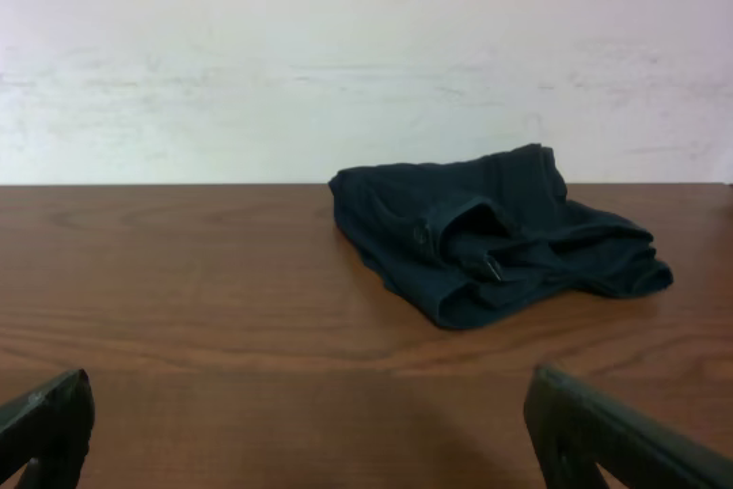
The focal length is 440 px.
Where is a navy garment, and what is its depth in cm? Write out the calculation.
Location: (470, 232)
Endpoints: (360, 254), (625, 220)
Apparent size = √((625 − 360)² + (254 − 220)²) = 267 px
Physical size ≈ 24.0 cm
Depth = focal length × physical size / apparent size = 440 × 24.0 / 267 = 39.6 cm
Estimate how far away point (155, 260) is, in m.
0.46
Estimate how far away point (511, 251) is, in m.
0.37
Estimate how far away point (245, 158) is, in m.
0.61
